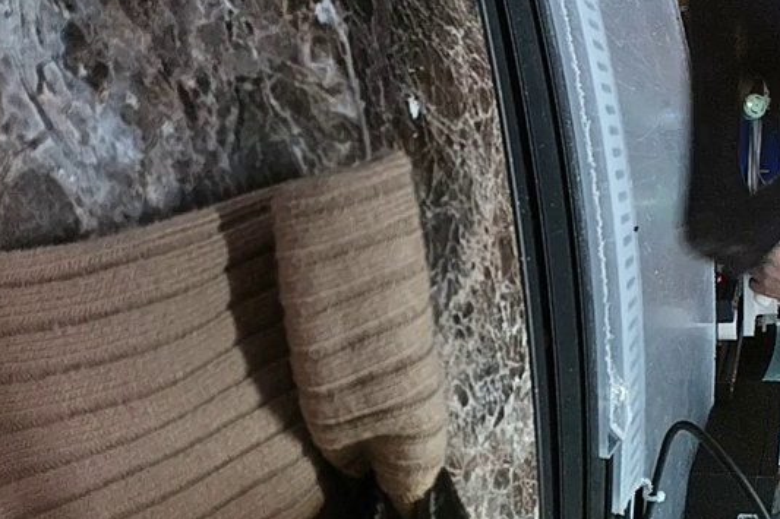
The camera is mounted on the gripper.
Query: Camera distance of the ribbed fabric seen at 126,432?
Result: 0.060m
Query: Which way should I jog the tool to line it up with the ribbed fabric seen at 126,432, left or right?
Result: left
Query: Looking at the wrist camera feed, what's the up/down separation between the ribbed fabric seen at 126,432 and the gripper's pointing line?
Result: up 0.036m
